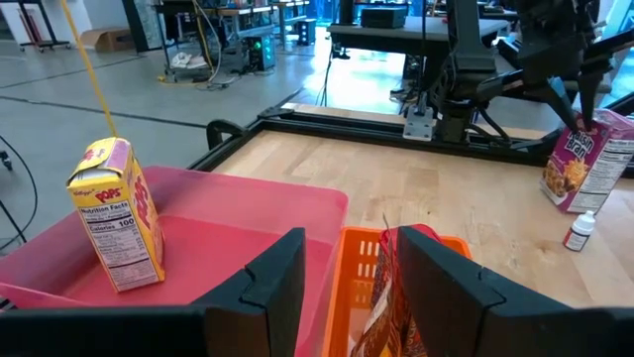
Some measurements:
Should you shift left or right to be lined up with the small white-capped bottle?
Answer:
right
Report the distance the small white-capped bottle lies ahead of the fingertips along the gripper's heading.
Answer:
20.9cm
Does the end effector need a leftward or rightward shift to align with the pink tray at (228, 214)?
Answer:
left
Would the pink tray remain out ahead of the end effector after it moves 20cm forward? Reply YES or NO.
Answer:
YES
